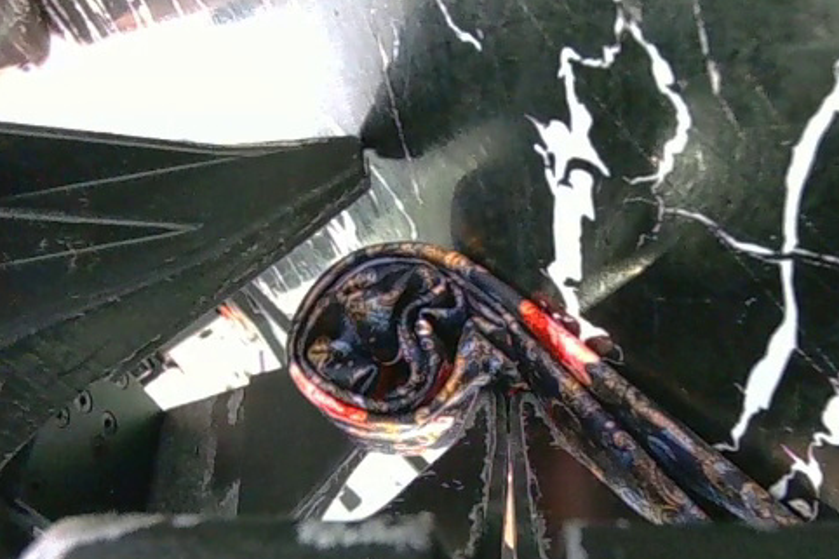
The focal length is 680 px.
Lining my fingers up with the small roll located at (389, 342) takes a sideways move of 2.4 centimetres to the left.
